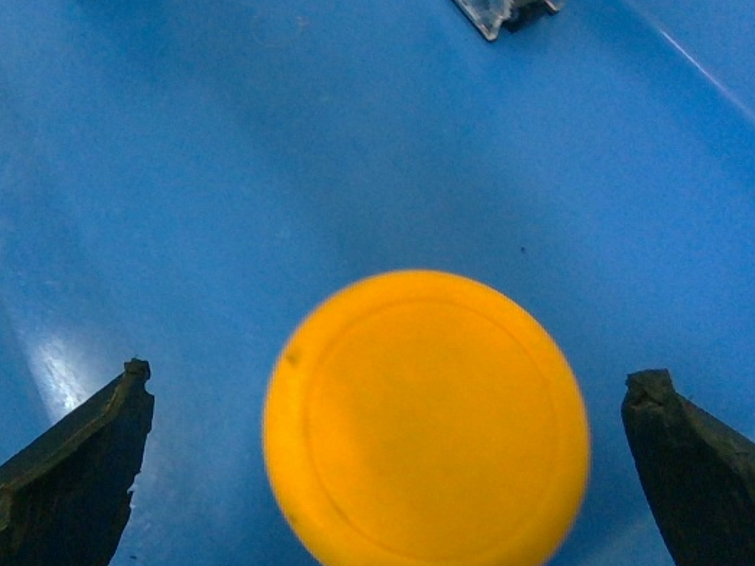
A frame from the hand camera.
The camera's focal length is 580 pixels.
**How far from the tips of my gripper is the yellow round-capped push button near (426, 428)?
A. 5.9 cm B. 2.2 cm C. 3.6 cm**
C. 3.6 cm

